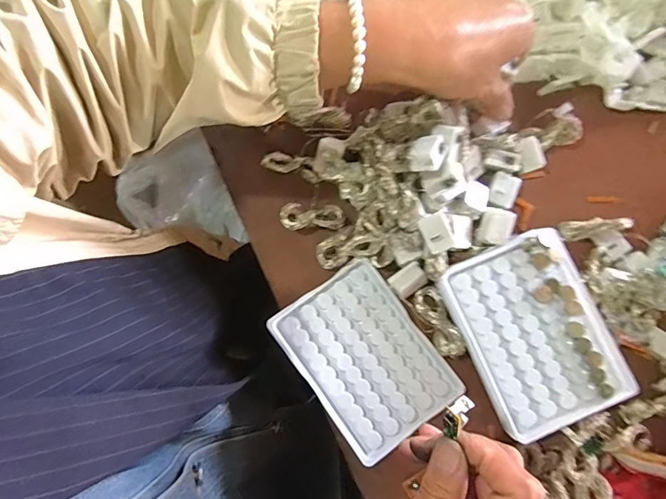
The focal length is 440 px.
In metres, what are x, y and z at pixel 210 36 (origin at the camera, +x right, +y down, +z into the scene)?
(-0.068, -0.117, 0.240)

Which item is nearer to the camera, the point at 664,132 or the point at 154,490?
the point at 154,490

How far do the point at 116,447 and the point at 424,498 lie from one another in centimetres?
16.0

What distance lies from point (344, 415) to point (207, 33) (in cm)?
27.3

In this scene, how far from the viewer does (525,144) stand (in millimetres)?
368

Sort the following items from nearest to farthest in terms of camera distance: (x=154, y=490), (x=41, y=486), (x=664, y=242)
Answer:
(x=41, y=486), (x=154, y=490), (x=664, y=242)

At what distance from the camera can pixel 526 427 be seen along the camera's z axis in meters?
0.32

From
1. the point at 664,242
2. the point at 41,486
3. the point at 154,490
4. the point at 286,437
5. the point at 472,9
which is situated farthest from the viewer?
the point at 286,437

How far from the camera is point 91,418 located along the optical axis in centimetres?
20.9

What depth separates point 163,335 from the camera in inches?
10.97

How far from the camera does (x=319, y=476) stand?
45.4cm

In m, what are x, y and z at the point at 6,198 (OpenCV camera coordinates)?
(-0.153, -0.024, 0.199)

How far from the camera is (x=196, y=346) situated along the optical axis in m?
0.32

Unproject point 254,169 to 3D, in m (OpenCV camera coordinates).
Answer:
(-0.066, -0.067, 0.366)

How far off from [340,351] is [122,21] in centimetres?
26.2

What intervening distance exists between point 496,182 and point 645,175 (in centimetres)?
13.3

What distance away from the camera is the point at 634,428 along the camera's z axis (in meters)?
0.34

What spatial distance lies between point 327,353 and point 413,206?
0.13m

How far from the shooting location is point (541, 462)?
12.87 inches

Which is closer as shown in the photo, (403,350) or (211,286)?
(403,350)

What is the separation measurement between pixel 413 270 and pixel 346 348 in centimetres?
7.9

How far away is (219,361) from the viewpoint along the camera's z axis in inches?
13.82
